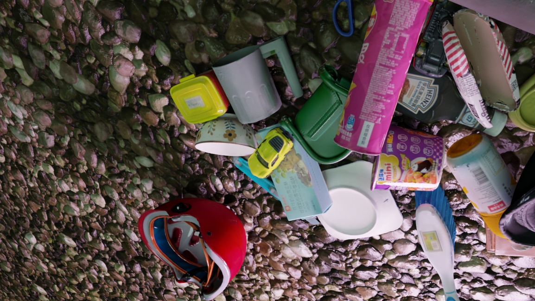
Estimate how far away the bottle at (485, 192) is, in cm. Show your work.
Endpoints: (449, 146), (505, 237)
Real size ≈ 15.6 cm
Size in pixels = sqrt((505 - 449)^2 + (237 - 146)^2) = 107 px
Focal length ≈ 430 px
Distance from the camera = focal length * real size / size in pixels = 430 * 15.6 / 107 = 62.7 cm
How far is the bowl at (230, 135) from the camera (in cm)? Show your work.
Endpoints: (195, 140), (257, 140)
Real size ≈ 11.1 cm
Size in pixels = 257 - 195 = 62 px
Distance from the camera = focal length * real size / size in pixels = 430 * 11.1 / 62 = 77.0 cm
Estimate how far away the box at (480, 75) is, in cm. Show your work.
Endpoints: (462, 8), (504, 111)
Real size ≈ 13.7 cm
Size in pixels = sqrt((504 - 462)^2 + (111 - 8)^2) = 111 px
Distance from the camera = focal length * real size / size in pixels = 430 * 13.7 / 111 = 53.1 cm
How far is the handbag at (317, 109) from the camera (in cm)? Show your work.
Endpoints: (350, 82), (301, 145)
Real size ≈ 12.5 cm
Size in pixels = sqrt((350 - 301)^2 + (145 - 82)^2) = 80 px
Distance from the camera = focal length * real size / size in pixels = 430 * 12.5 / 80 = 67.2 cm
